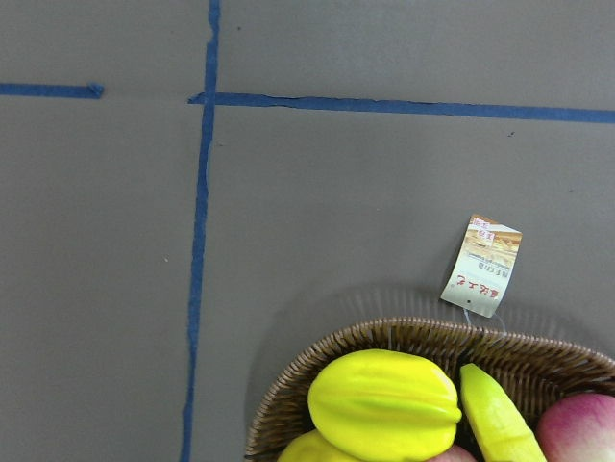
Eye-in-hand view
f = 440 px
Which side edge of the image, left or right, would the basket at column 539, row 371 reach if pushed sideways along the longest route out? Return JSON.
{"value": "left"}
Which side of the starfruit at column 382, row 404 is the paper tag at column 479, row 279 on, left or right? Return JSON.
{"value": "right"}
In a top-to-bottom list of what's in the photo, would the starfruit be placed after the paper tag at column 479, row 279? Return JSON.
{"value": "yes"}
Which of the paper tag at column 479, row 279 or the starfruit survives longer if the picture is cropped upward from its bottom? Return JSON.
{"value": "the paper tag"}
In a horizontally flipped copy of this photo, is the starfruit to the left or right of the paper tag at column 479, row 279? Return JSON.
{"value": "right"}
